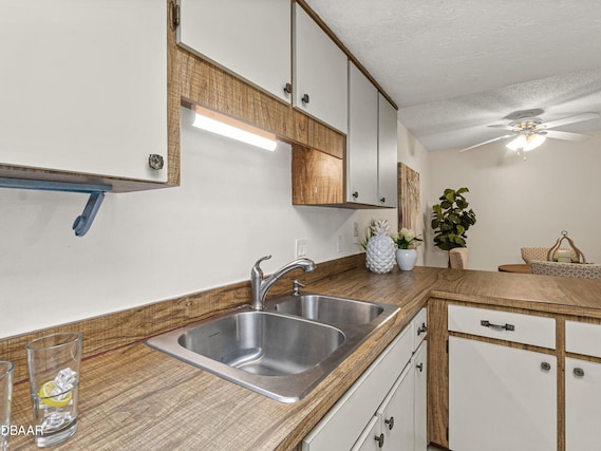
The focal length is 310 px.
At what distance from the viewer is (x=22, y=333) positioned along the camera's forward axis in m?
0.71

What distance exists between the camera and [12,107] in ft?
1.56

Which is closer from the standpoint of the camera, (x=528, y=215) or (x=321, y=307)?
(x=321, y=307)

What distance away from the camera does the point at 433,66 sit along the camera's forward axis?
1.79m

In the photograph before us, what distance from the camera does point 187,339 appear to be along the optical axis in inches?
38.4

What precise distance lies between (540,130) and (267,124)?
11.4ft

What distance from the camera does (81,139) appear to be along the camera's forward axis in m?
0.56

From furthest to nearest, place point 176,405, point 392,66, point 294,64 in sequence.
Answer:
point 392,66 > point 294,64 > point 176,405

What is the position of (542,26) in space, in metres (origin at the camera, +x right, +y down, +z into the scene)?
(1.12, -0.92, 1.47)

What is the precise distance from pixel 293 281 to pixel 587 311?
4.16 feet

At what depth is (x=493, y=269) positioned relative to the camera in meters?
4.66

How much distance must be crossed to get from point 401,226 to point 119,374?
9.83 ft

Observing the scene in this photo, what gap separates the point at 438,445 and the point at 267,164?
1.74m

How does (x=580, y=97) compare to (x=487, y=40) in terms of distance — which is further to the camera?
(x=580, y=97)

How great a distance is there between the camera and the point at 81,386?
681 mm

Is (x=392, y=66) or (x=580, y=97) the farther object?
(x=580, y=97)

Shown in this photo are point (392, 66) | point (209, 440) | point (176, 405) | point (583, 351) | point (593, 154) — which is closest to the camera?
point (209, 440)

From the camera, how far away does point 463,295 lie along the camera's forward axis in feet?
5.21

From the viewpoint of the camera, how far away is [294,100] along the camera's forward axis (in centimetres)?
114

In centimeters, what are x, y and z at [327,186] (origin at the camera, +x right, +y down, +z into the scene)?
(13, -19, 155)

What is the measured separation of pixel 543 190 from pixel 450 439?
13.5 feet

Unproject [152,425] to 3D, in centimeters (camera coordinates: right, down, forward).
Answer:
(-27, 36, 56)

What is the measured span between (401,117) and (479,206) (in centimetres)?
239
